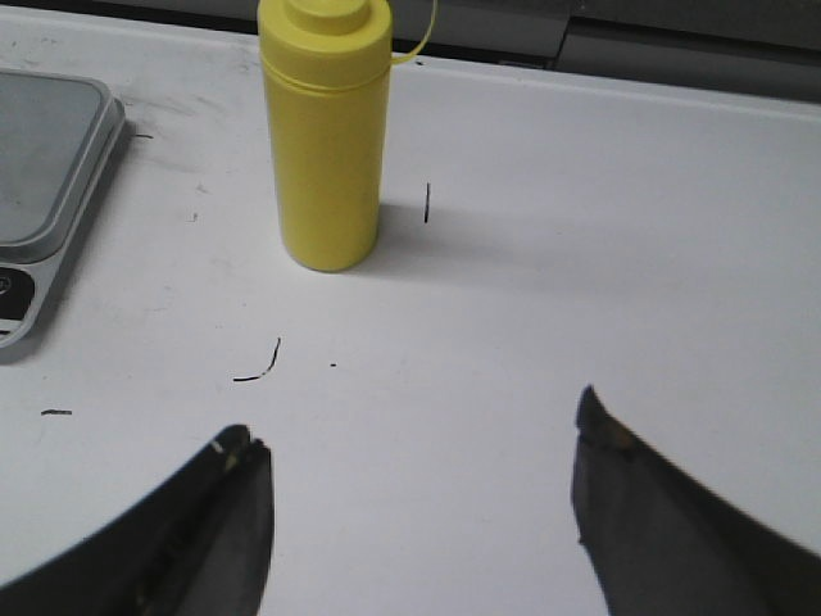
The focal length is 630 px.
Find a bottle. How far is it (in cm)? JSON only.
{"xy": [323, 48], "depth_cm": 27.3}
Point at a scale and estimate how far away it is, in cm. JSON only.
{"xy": [60, 122], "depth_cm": 40.4}
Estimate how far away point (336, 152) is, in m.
0.316
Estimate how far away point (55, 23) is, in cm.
51.1
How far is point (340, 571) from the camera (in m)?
0.309
